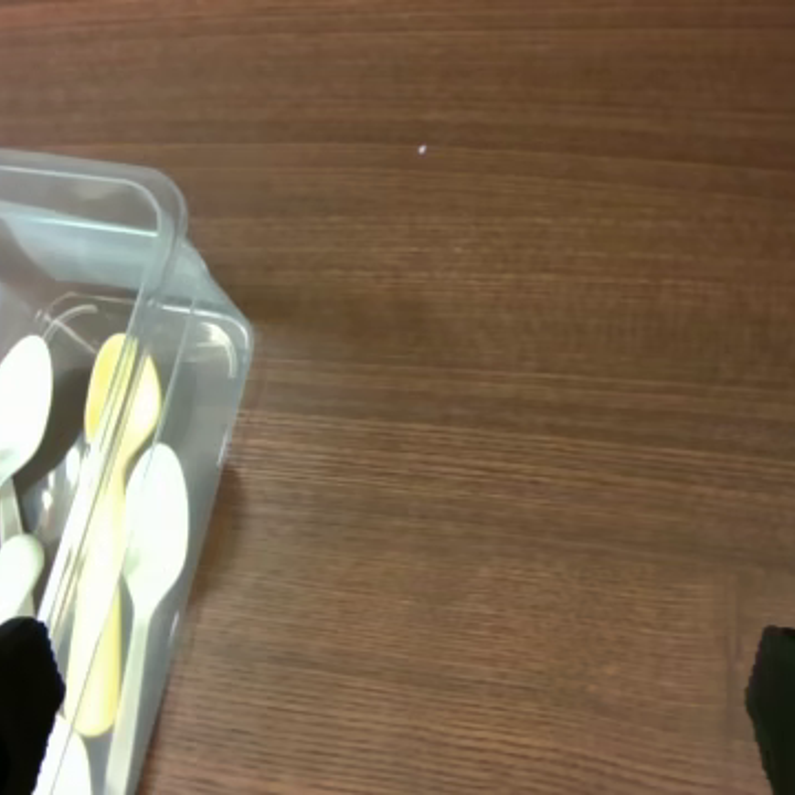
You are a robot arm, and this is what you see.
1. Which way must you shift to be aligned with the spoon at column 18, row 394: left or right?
left
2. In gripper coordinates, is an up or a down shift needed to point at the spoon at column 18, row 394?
down
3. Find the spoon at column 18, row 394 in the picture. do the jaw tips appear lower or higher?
lower
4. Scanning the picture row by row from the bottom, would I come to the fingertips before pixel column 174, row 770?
no
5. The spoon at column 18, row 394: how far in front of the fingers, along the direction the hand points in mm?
202 mm
